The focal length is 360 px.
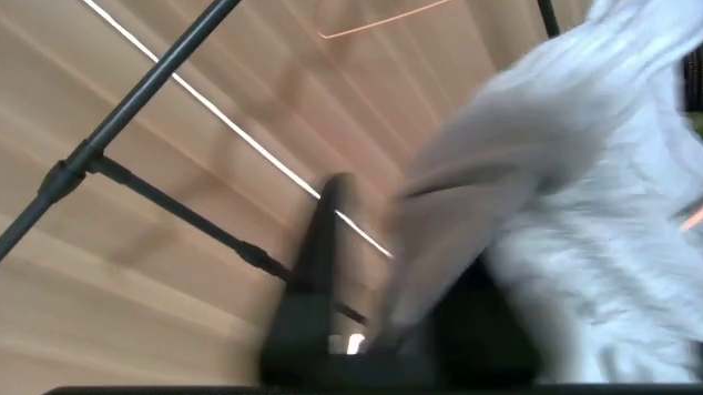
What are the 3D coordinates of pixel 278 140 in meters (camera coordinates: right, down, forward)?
(-0.172, -0.136, 0.866)

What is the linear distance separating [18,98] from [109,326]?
1.828 feet

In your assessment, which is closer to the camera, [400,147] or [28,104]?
[28,104]

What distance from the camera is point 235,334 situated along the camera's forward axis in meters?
1.09

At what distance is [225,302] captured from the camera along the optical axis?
1.00 metres

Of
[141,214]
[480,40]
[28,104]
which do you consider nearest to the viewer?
[28,104]

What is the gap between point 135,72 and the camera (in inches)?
26.74

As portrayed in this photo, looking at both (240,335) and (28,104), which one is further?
(240,335)

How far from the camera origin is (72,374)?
875 millimetres

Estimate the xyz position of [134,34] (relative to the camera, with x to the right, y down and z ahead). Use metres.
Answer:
(-0.386, -0.290, 0.643)

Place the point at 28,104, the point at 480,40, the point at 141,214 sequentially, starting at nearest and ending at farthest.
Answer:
the point at 28,104 < the point at 141,214 < the point at 480,40

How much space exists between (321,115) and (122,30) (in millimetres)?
431

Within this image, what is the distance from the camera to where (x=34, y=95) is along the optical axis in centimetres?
60.8

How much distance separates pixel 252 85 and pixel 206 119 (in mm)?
121

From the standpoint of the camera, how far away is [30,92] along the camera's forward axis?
60.3 cm

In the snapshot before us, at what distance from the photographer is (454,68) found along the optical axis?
1.02m

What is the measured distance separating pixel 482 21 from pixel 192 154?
0.84 meters

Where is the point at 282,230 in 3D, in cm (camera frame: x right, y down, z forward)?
(-19.2, 9.2, 101.6)

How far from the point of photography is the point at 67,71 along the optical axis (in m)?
0.64

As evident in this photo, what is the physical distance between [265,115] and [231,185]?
7.74 inches

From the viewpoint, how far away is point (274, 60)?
785 millimetres

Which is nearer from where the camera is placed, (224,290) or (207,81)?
(207,81)

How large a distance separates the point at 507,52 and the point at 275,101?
2.380ft
